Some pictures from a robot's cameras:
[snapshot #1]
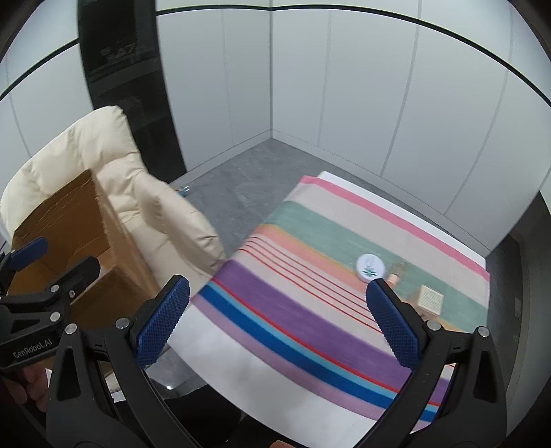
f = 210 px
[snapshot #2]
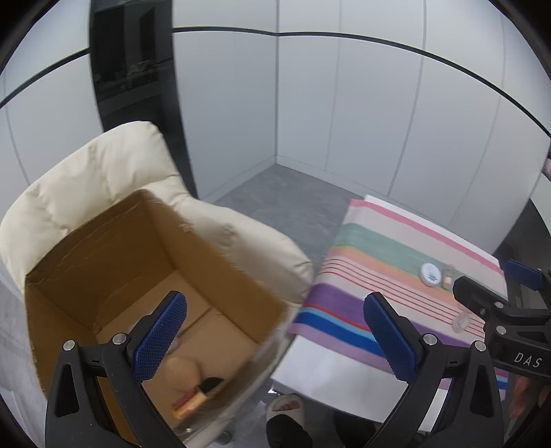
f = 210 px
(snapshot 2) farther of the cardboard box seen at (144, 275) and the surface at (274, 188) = the surface at (274, 188)
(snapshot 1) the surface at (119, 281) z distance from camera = 0.185 metres
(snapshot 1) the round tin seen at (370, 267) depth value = 0.352 metres
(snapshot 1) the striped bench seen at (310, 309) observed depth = 0.319 metres
